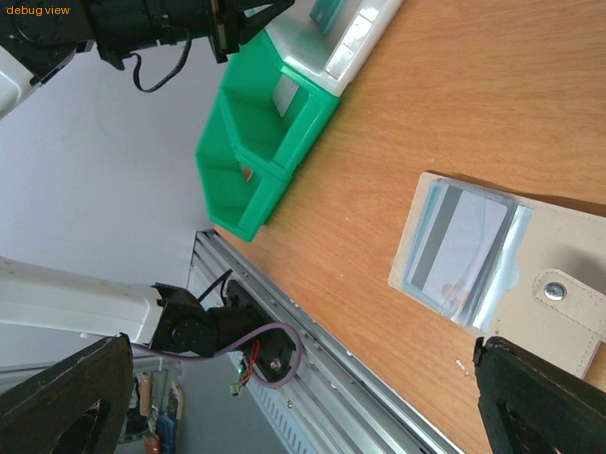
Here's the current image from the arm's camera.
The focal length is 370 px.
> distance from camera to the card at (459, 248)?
~10.6 inches.
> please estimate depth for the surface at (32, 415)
~2.4 inches.
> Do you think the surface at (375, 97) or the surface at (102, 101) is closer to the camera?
The surface at (375, 97).
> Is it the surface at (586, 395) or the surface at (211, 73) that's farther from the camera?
The surface at (211, 73).
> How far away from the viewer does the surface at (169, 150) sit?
~27.7 inches.
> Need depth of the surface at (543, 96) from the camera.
~9.5 inches.
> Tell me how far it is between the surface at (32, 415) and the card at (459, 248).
~10.4 inches.
